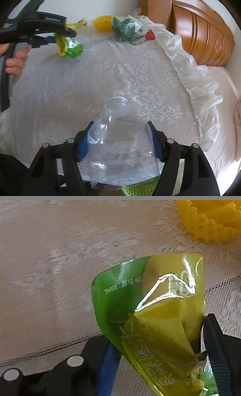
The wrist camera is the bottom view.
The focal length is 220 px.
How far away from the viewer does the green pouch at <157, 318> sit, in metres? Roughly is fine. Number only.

0.09

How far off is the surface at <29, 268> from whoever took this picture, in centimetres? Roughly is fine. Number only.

18

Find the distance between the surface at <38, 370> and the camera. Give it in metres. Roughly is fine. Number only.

0.15

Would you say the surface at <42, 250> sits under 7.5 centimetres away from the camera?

No

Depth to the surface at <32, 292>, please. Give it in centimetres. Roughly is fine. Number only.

17

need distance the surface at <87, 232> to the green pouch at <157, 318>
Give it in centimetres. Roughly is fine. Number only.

13

